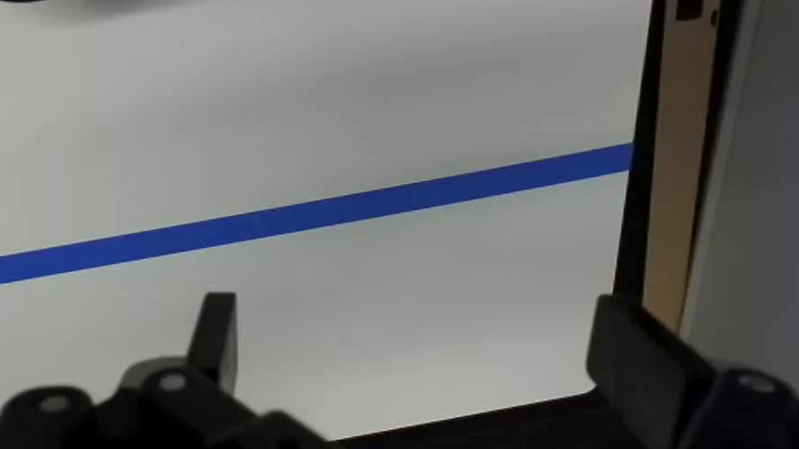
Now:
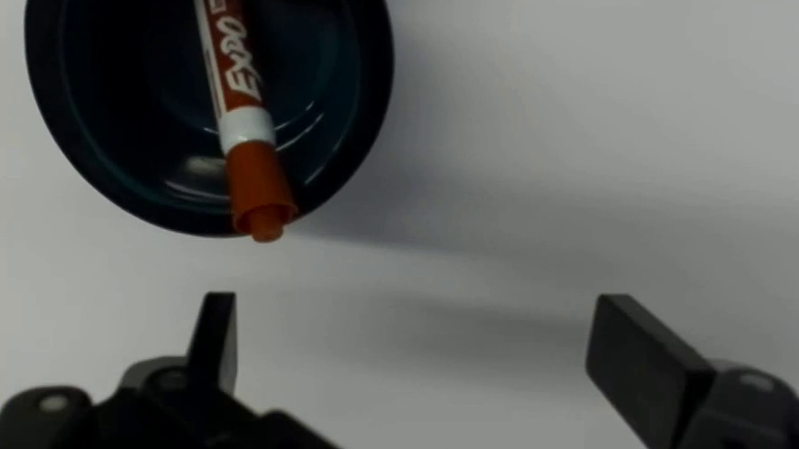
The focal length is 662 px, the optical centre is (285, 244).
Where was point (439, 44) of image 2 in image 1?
out of view
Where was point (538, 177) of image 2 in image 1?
out of view
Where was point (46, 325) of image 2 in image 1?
[2, 143]
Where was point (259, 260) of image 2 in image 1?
[125, 40]
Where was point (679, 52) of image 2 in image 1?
out of view
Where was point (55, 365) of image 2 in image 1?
[21, 171]
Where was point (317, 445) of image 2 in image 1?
on the gripper
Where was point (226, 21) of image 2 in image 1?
out of view
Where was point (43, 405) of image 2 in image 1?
on the gripper
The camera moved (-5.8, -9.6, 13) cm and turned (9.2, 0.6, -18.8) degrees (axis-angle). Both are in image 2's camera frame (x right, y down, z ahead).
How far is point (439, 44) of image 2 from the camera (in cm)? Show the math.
Match in image 1: out of view, so can't triangulate
Depth by eye ≈ 26.8 cm
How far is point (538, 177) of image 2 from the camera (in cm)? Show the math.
Match in image 1: out of view, so can't triangulate
Depth by eye ≈ 28.9 cm
